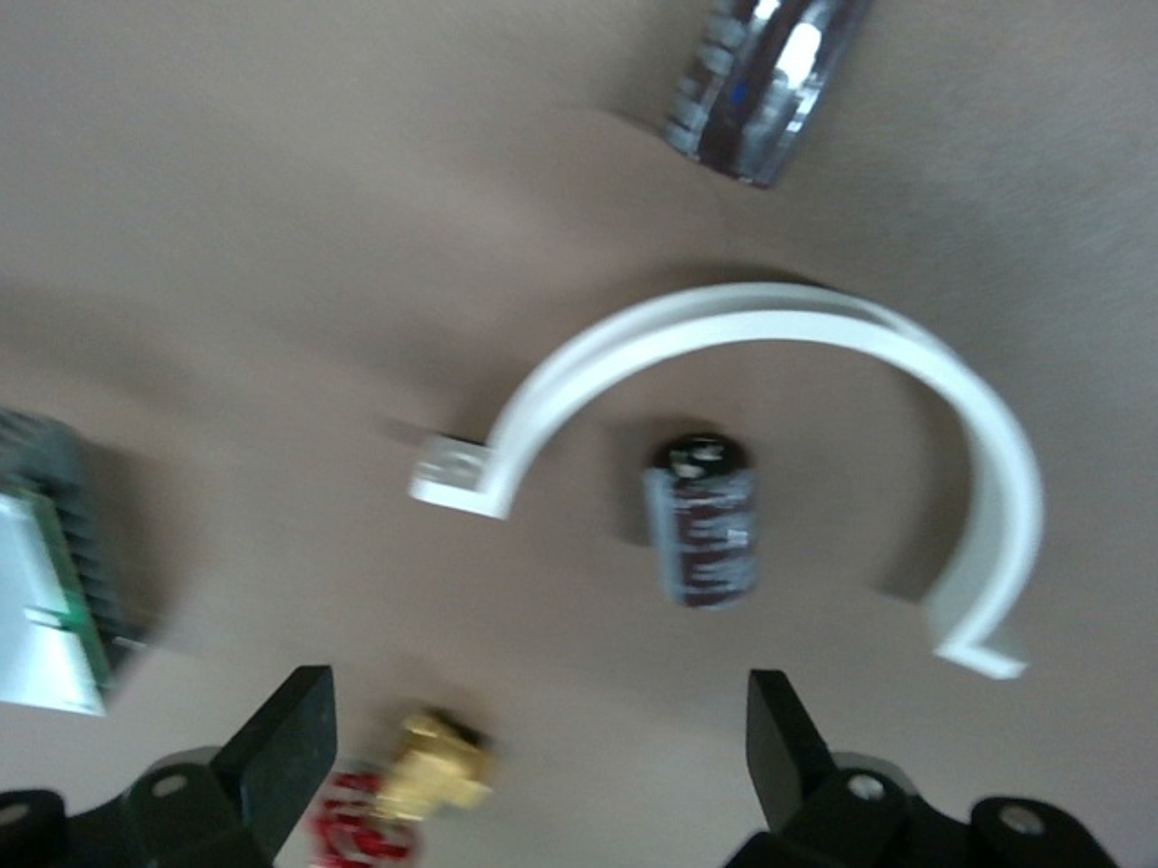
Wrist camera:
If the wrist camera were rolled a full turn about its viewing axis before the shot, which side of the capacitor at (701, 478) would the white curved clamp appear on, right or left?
left
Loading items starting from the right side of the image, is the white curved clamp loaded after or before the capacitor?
after
